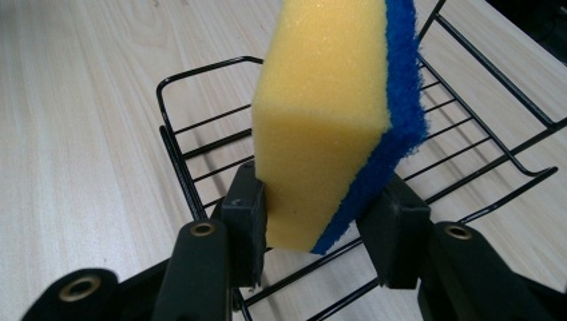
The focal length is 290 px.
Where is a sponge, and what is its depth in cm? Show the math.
Location: (338, 123)
Edges: (253, 129), (424, 122)
Size in the image = √((424 − 253)² + (129 − 122)²) = 171 px
Real size ≈ 3.6 cm
Distance = focal length × real size ÷ size in the image = 290 × 3.6 ÷ 171 = 6.1 cm
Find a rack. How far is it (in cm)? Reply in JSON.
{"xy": [191, 150], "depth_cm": 21.1}
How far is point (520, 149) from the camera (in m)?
0.187
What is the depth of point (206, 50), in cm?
26.0
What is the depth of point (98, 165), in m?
0.201
